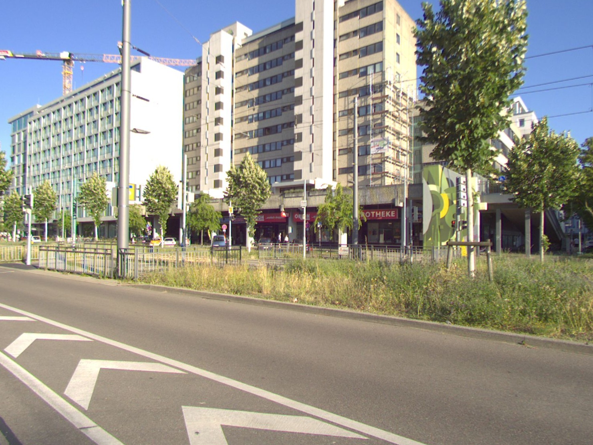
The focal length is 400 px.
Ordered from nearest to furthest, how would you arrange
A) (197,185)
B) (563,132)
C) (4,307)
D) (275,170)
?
1. (4,307)
2. (563,132)
3. (275,170)
4. (197,185)

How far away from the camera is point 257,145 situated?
68610mm

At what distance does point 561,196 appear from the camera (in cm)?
1752

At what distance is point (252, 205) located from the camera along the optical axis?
27141mm

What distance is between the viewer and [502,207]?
3626cm

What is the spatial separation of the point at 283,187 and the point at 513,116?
162 feet

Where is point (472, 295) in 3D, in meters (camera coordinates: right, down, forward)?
(2.93, 1.18, 6.80)

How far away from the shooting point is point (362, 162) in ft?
186

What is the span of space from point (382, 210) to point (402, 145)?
14873mm

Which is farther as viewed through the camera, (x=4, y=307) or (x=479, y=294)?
(x=4, y=307)

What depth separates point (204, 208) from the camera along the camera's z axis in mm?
49078

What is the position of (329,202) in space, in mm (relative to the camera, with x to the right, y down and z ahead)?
(3643, -2193, 44607)

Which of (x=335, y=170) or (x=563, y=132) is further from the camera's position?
(x=335, y=170)

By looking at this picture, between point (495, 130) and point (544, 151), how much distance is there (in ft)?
39.1

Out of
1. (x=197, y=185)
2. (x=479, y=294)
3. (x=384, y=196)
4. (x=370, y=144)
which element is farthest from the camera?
(x=197, y=185)

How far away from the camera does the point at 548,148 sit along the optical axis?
56.0ft

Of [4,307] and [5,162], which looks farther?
[5,162]

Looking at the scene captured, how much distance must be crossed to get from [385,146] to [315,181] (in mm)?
10278

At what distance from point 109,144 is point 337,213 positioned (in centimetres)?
5705

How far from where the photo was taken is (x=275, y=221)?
50886mm

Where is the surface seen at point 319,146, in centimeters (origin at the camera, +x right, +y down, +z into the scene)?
(337, -1065, 5815)

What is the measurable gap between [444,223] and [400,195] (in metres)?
4.84

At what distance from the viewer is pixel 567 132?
1724 centimetres
